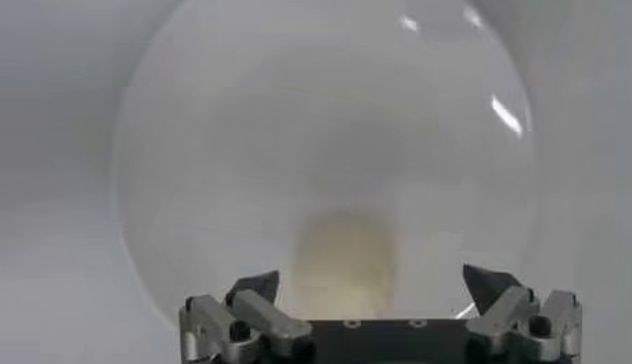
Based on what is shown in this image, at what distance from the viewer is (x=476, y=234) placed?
1.207ft

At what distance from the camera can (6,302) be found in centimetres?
30.2

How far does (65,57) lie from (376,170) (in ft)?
0.728

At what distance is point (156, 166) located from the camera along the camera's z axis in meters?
0.302

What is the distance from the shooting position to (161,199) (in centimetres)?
30.5

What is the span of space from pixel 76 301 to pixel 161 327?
0.056 m

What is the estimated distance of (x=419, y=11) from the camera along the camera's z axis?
330 millimetres

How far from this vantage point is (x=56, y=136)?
300 mm

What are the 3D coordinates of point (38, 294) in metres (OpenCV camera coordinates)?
(-0.176, 0.071, 0.305)

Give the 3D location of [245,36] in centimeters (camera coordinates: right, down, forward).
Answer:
(-4.7, -9.7, 30.8)

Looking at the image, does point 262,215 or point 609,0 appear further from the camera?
point 609,0

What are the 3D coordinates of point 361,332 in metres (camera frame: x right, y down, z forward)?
(0.016, 0.053, 0.160)

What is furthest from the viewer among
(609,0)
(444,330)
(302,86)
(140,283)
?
(609,0)

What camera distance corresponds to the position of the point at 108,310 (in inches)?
12.41

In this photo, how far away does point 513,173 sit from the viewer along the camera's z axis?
363mm

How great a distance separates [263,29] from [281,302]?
193 mm

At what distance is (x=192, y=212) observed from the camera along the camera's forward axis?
1.031 feet

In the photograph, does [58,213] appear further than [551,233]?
No

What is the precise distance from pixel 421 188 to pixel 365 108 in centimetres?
7.8

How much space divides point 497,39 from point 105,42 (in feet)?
0.915

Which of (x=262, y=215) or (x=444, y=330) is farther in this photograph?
(x=262, y=215)

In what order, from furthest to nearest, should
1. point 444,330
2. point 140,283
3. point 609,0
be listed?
point 609,0
point 140,283
point 444,330

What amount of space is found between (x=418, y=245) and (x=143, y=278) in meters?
0.201
